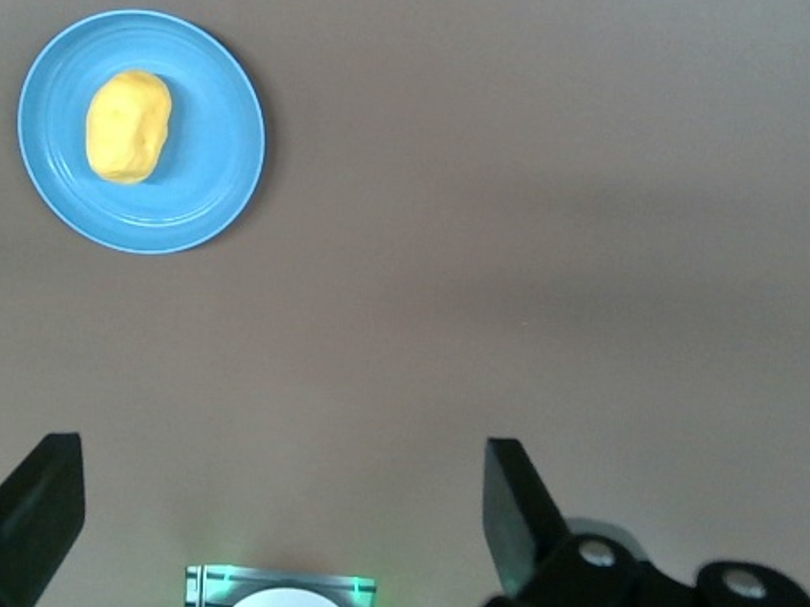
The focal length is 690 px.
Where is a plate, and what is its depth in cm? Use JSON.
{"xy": [200, 184], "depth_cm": 57.7}
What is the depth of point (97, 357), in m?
0.63
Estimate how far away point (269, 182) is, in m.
0.58
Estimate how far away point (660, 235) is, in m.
0.59
